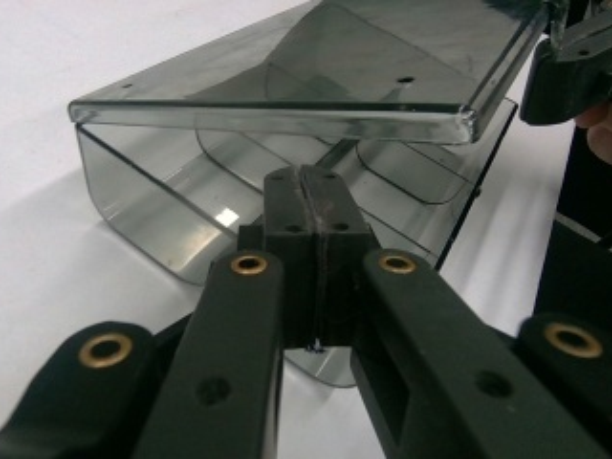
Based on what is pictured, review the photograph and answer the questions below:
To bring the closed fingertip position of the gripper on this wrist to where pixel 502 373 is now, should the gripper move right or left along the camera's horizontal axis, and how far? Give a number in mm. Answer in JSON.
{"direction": "right", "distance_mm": 28}

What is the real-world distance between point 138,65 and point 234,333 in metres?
0.226

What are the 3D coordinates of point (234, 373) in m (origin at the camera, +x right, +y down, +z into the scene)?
(-0.009, 0.019, 0.053)

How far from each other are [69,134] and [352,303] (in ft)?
0.550

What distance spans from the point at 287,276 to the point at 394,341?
28mm

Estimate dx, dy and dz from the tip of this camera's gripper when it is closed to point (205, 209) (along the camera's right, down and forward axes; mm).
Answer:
(-42, -4, 74)

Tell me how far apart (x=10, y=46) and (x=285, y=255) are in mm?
230

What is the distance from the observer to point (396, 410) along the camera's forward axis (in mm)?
73

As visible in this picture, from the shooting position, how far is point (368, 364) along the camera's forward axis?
0.267 feet

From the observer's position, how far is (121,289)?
5.79 inches

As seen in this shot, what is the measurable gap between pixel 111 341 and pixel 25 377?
0.086 metres

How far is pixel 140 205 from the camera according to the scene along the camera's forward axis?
0.456 feet

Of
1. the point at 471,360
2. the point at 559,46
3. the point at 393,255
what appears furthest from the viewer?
the point at 559,46

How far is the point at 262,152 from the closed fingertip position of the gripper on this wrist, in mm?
117

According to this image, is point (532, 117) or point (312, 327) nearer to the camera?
point (312, 327)

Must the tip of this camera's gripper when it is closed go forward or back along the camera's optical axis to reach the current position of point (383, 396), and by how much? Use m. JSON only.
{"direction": "back", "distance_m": 0.032}

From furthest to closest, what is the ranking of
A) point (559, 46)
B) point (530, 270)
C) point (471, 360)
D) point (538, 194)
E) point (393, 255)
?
point (538, 194) > point (530, 270) > point (559, 46) > point (393, 255) > point (471, 360)

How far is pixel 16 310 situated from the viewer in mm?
131

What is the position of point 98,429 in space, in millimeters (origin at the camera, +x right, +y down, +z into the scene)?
(-24, 23, 47)

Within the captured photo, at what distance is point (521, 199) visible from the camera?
0.859 ft

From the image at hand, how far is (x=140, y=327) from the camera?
64 millimetres

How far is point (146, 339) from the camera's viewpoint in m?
0.062

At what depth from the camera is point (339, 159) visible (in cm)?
22.9

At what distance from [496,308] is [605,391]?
0.498ft

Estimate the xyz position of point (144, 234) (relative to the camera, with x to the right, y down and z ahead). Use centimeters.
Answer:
(-6.0, 0.2, 15.1)

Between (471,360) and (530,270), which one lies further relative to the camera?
(530,270)
